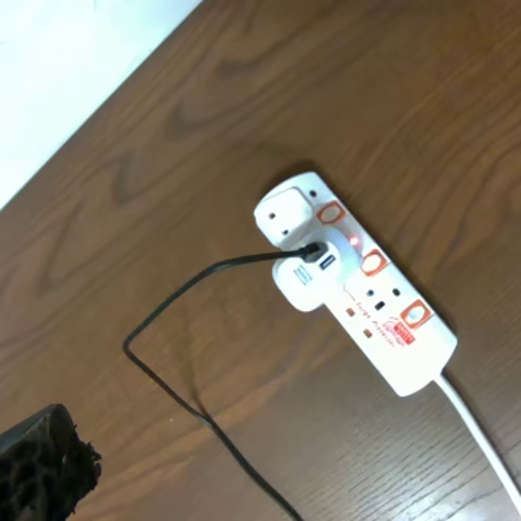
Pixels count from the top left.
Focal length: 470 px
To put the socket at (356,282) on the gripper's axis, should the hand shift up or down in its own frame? down
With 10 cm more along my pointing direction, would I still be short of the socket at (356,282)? yep
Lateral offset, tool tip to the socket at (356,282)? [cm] right: 4.8 cm
